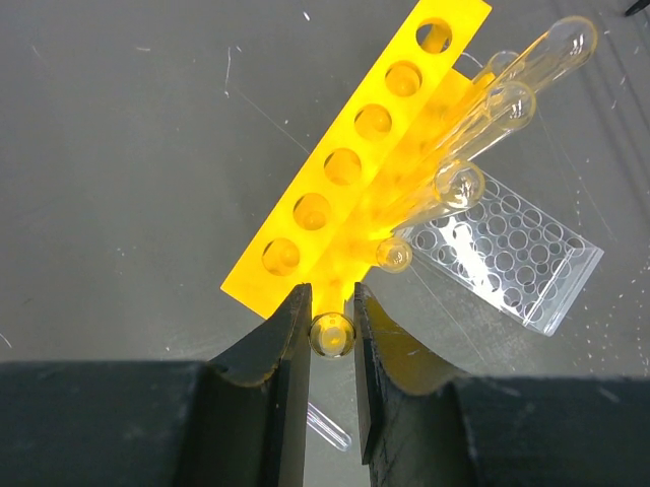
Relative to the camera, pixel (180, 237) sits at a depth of 31.8 centimeters.
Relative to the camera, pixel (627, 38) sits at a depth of 32.8 centimeters.
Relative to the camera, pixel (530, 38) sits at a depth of 32.8 centimeters.
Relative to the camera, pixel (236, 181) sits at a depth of 32.1 centimeters.
